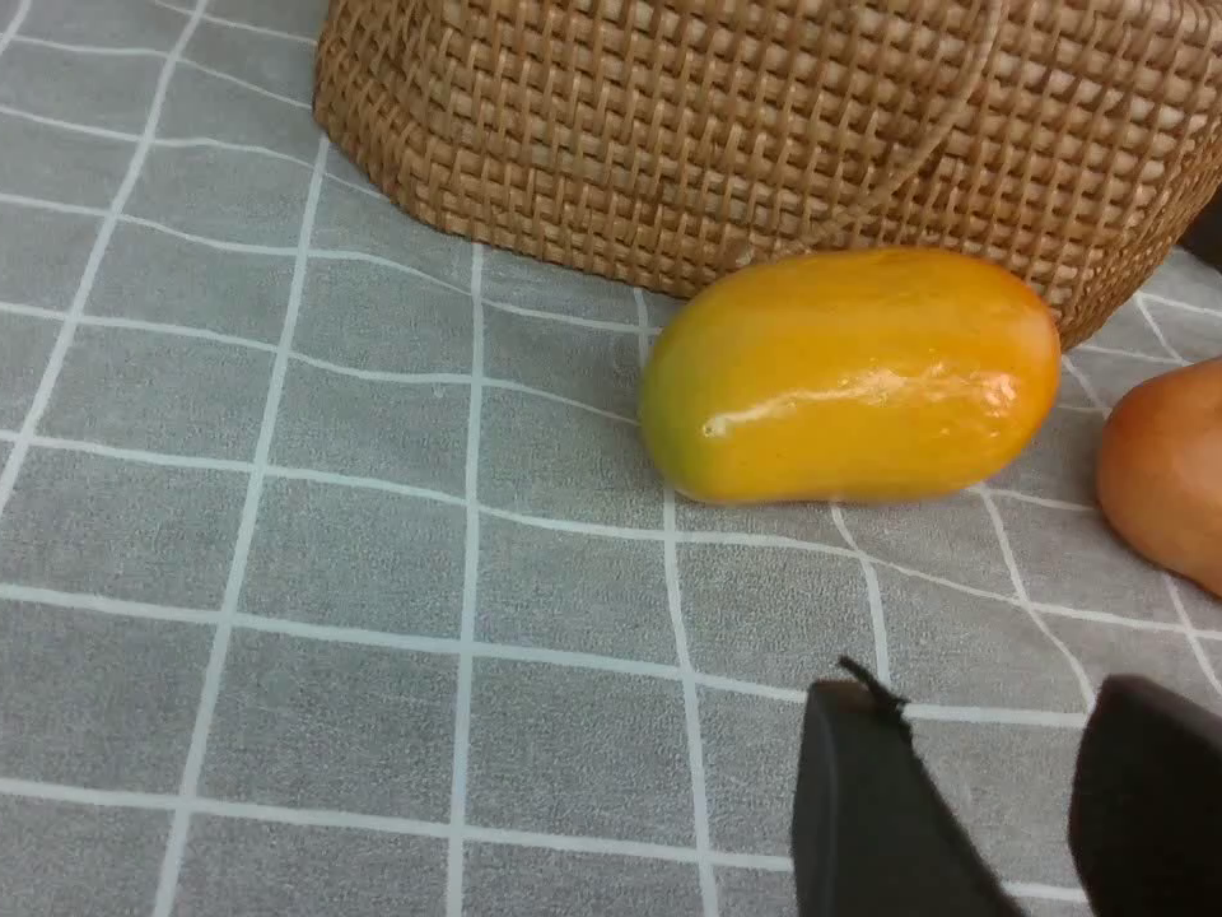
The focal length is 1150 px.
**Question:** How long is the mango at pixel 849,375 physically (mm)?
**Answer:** about 101 millimetres

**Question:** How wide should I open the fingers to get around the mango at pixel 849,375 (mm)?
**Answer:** about 60 millimetres

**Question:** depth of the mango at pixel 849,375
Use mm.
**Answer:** about 254 millimetres

